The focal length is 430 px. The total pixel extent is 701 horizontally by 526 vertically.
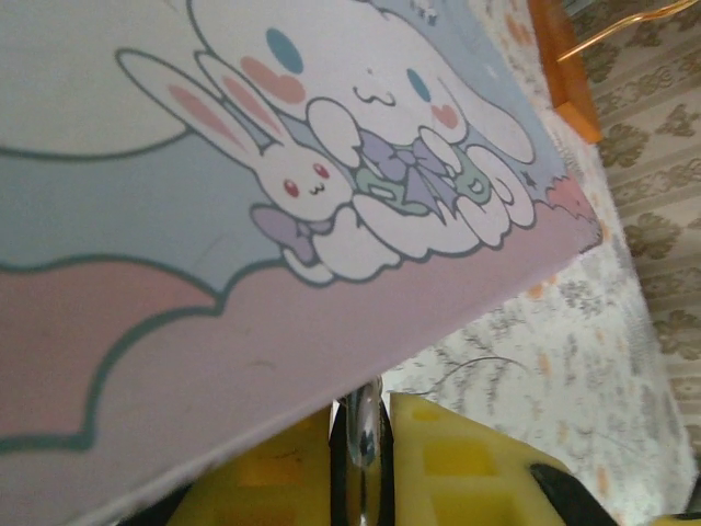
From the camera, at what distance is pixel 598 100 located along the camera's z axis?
25.61 inches

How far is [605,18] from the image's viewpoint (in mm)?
648

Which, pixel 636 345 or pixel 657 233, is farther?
pixel 657 233

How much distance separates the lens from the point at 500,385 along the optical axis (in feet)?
0.82

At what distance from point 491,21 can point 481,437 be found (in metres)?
0.46

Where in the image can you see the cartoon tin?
(275,164)

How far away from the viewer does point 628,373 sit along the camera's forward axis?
0.43m

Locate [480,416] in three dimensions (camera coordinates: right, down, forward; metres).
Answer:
(0.067, 0.082, 0.227)

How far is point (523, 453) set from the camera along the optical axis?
0.217 ft

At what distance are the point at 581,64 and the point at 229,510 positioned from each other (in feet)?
2.32

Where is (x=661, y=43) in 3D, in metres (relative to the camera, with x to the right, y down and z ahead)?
(0.432, -0.310, 0.595)

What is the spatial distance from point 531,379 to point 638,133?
1.705 feet

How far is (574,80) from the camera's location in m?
0.54

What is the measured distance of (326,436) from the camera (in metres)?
0.07

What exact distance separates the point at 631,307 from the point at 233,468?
22.23 inches

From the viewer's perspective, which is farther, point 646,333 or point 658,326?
point 658,326

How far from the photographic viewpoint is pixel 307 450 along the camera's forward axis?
0.07 meters

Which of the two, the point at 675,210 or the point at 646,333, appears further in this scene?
the point at 675,210
